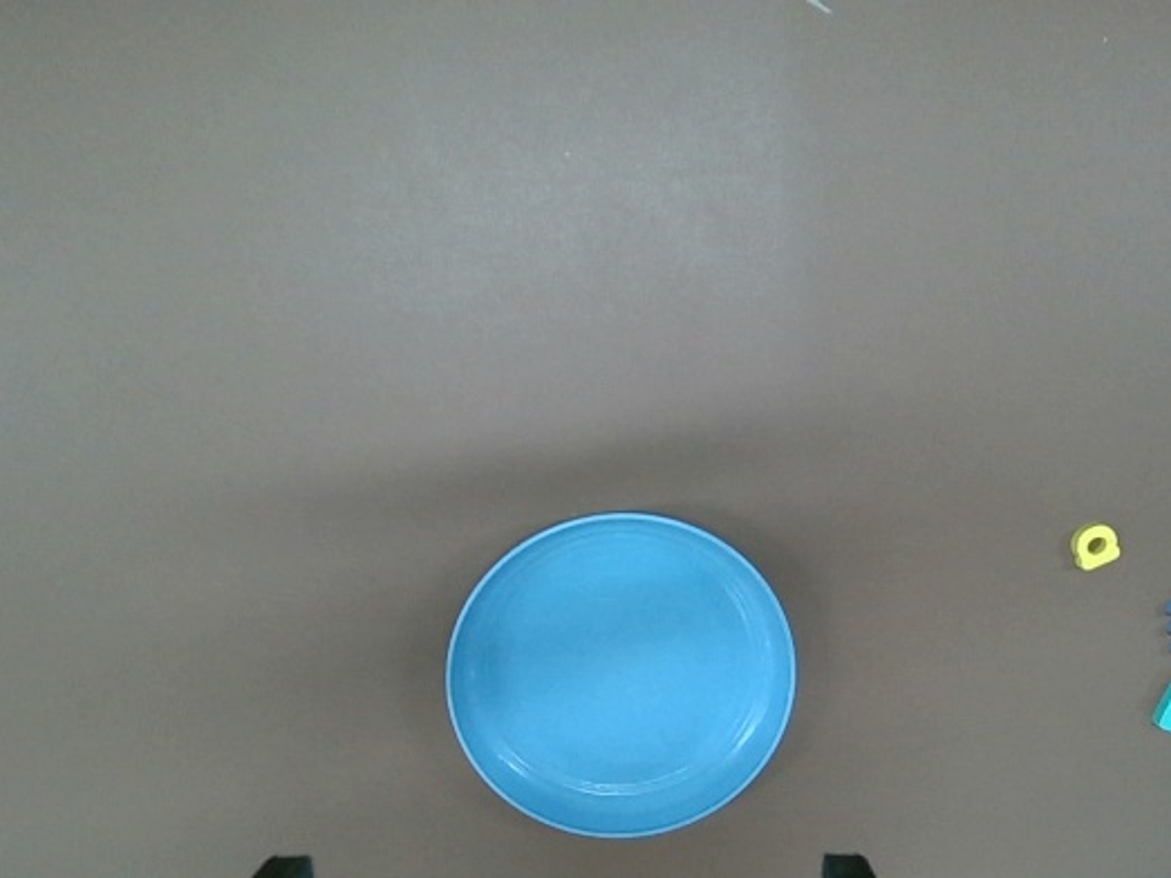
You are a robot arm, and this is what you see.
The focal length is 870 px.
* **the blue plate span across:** 0.197 meters
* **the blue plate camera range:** 0.512 meters
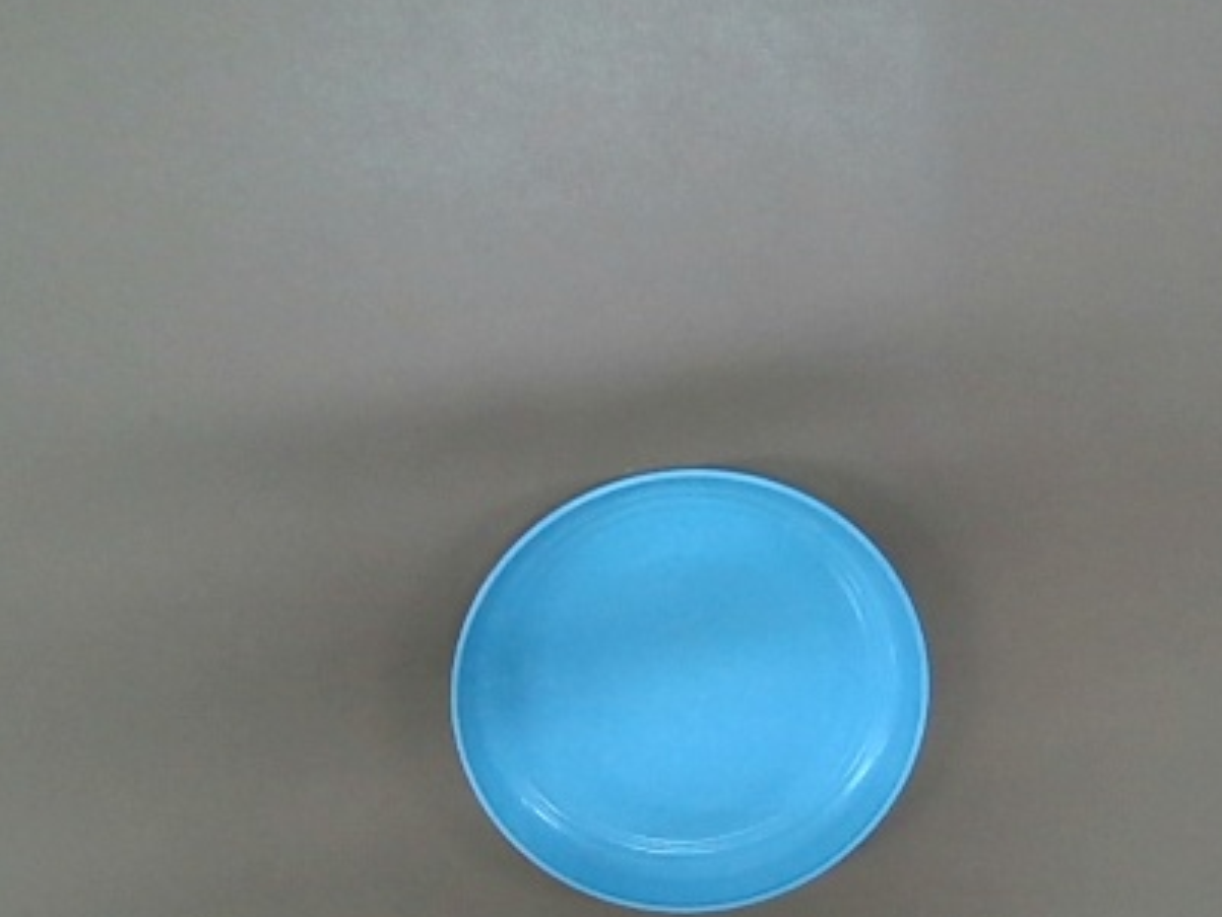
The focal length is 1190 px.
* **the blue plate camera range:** 0.508 meters
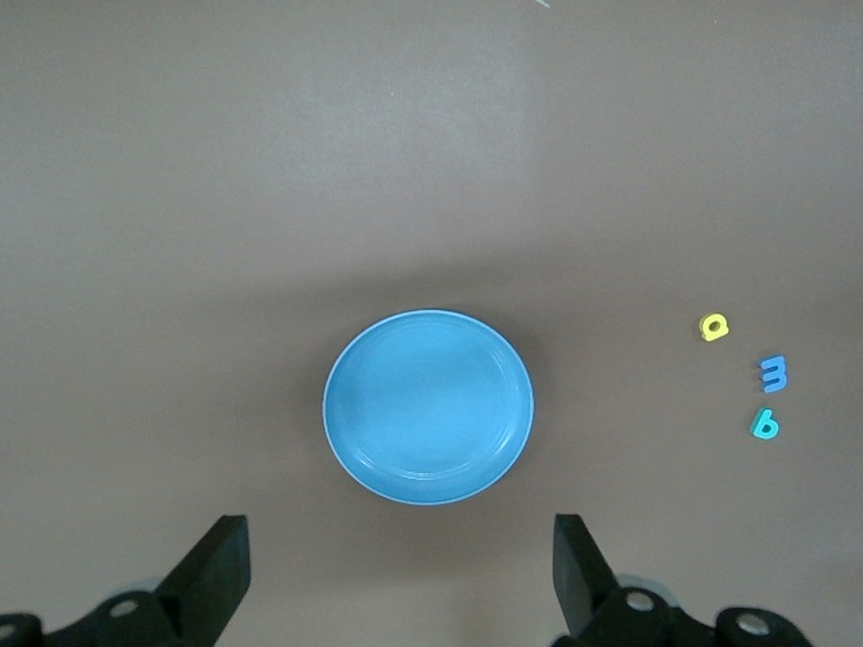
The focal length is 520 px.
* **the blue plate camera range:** 0.510 meters
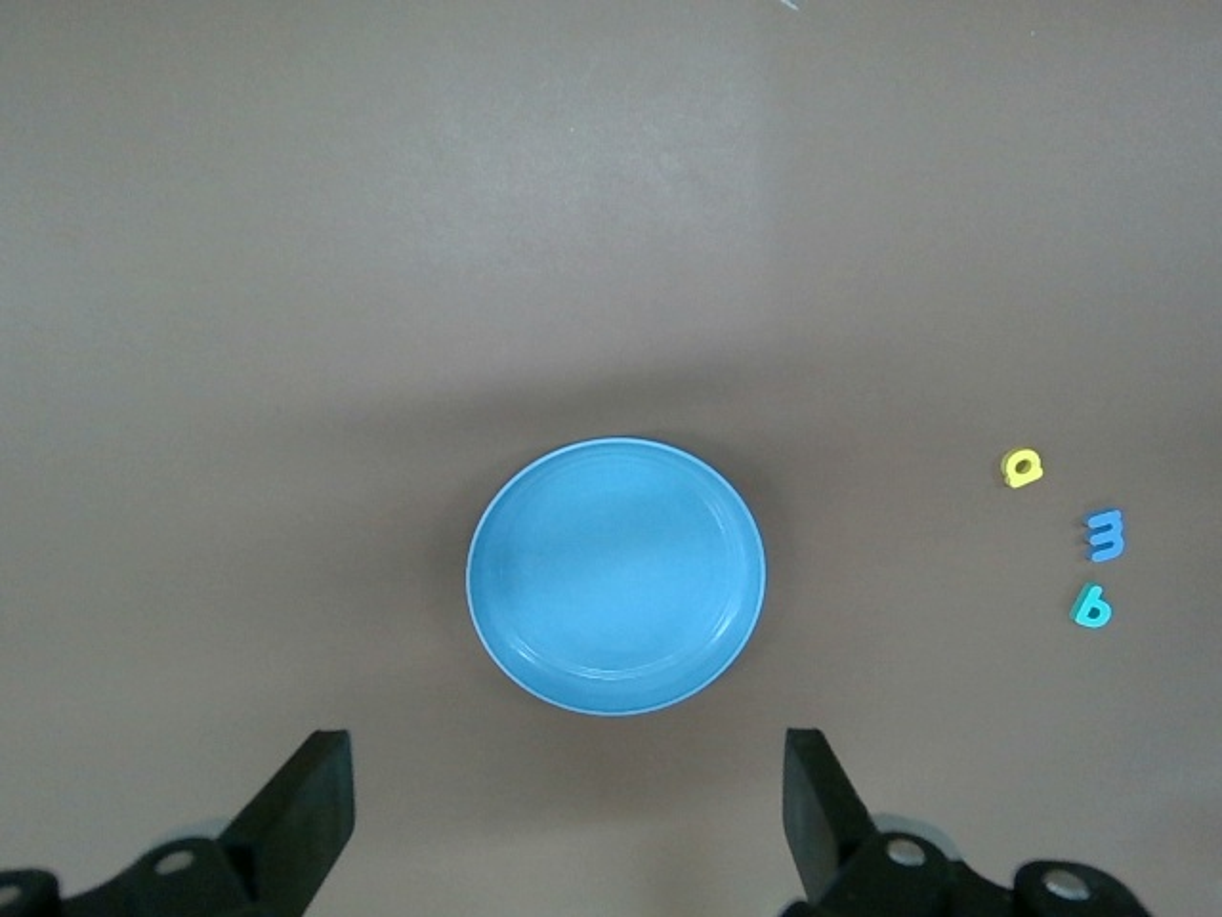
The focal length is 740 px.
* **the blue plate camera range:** 0.509 meters
